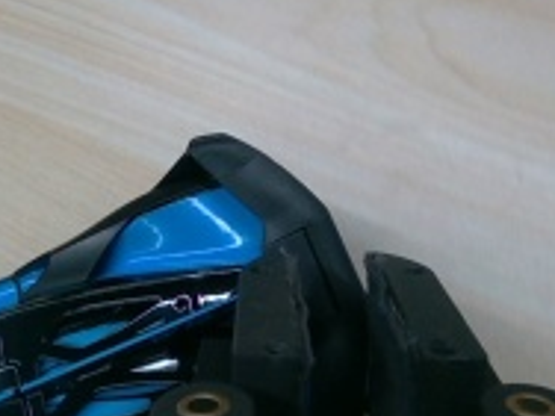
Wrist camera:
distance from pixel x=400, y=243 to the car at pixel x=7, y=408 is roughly 90 mm
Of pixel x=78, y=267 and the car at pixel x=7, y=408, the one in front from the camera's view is the car at pixel x=7, y=408.
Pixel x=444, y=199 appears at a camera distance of 152 mm.
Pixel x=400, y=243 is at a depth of 149 mm.
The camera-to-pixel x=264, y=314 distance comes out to 82 mm.
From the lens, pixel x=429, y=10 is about 178 mm away.
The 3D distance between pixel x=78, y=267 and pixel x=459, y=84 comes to 104 mm.
